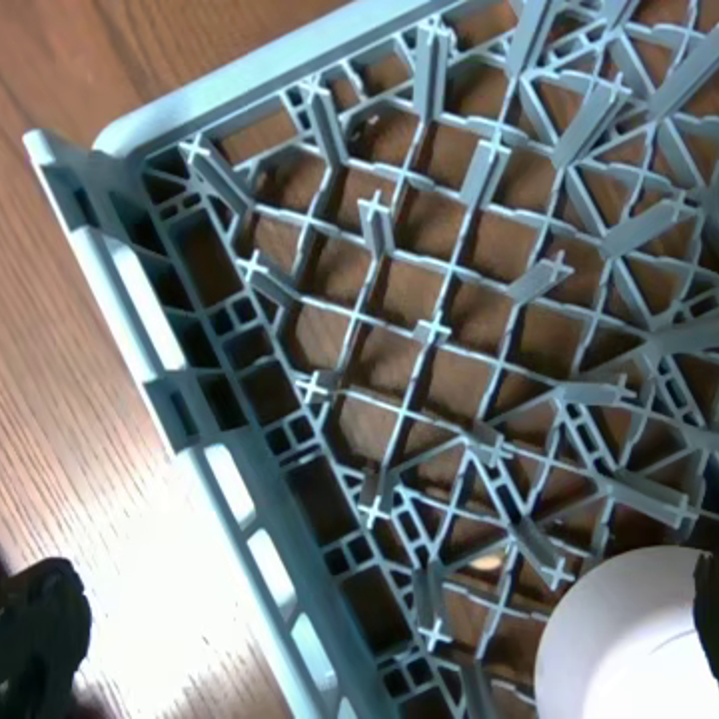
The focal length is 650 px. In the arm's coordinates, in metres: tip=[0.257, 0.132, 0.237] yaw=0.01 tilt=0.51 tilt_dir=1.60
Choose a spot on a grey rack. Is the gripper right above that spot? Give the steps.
Grey rack: pixel (396, 360)
Where the gripper would land: (380, 455)
Offset right in the image ≈ 0.007 m
Offset up in the image ≈ 0.048 m
Image right, in the arm's axes = (cos(yaw), sin(yaw)) = (cos(0.01), sin(0.01)) = (1.000, 0.010)
Image up, in the arm's axes = (-sin(yaw), cos(yaw)) = (-0.010, 1.000)
Move = offset right × image right + offset up × image up = 0.007 × (1.000, 0.010) + 0.048 × (-0.010, 1.000) = (0.007, 0.048) m
Goal = tip + move = (0.257, 0.132) + (0.007, 0.048) = (0.264, 0.180) m
Length of the move = √(0.007² + 0.048²) = 0.049 m
Lined up (within 0.02 m)? 0.049 ≥ 0.02, so no
